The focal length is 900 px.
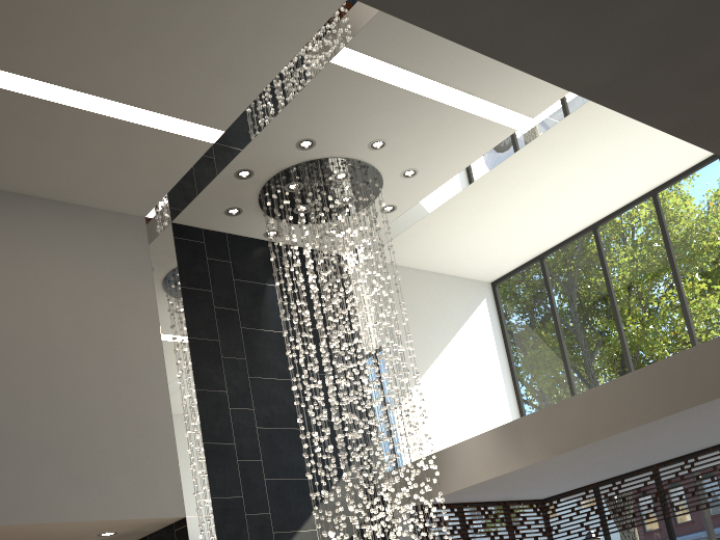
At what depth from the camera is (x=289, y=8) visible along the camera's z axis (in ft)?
23.6

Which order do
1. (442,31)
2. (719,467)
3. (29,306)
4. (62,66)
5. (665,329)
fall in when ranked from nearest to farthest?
(442,31), (62,66), (29,306), (719,467), (665,329)

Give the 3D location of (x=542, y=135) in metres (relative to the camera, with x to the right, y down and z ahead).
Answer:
(1.83, -1.30, 9.45)

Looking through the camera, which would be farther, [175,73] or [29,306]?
[29,306]

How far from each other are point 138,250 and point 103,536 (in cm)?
287

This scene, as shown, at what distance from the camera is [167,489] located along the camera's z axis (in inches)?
324

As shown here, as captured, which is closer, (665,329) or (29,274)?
(29,274)

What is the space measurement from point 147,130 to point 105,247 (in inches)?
56.5

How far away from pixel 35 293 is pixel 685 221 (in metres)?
7.10

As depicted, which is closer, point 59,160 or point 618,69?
point 618,69

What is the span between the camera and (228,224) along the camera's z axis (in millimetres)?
9937

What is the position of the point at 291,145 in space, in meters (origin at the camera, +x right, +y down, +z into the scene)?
(-0.64, -1.12, 8.80)

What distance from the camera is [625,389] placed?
26.7 feet

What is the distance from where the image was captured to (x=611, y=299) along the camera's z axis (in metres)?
11.2

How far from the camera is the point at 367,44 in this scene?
25.3 ft

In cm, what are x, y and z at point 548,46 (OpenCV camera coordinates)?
(53, -61, 269)

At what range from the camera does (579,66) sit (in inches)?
110

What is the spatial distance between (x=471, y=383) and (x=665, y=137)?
12.2 ft

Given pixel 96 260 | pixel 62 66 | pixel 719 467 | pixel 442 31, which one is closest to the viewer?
pixel 442 31

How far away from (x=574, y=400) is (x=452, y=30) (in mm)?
6542

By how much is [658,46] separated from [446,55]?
5350 millimetres

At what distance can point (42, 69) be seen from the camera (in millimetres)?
7266

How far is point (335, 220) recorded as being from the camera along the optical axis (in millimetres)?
8993
